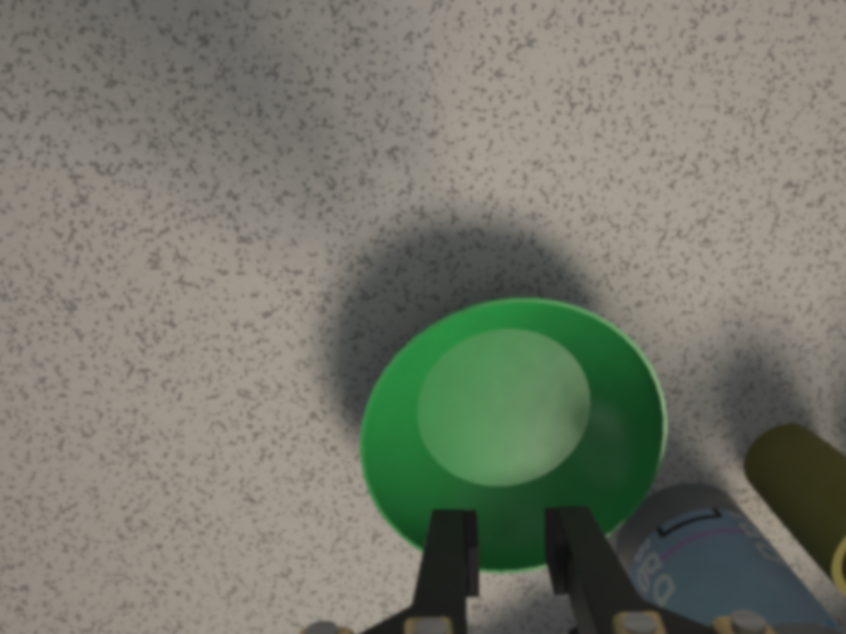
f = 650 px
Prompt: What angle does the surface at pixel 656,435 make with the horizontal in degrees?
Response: About 72°.

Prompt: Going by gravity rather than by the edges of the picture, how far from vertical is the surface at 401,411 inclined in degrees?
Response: About 45°.

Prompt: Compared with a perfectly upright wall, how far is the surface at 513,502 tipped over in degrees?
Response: About 46°.

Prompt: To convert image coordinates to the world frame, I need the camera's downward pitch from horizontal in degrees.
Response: About 71°.

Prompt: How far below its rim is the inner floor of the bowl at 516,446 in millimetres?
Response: About 22 millimeters.

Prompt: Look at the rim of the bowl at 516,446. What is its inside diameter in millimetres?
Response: About 85 millimeters.

